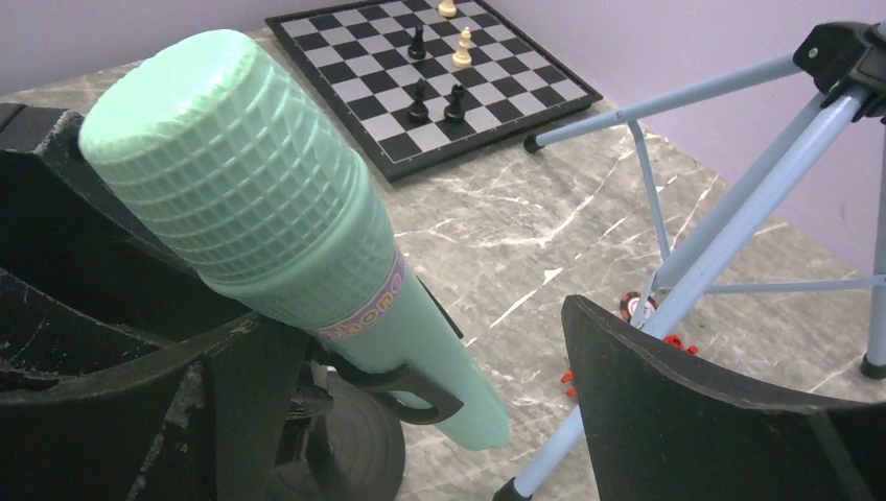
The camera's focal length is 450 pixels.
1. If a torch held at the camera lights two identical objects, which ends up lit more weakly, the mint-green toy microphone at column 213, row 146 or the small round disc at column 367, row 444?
the small round disc
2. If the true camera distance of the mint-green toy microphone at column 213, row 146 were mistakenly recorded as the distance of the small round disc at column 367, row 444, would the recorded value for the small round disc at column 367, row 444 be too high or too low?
too low
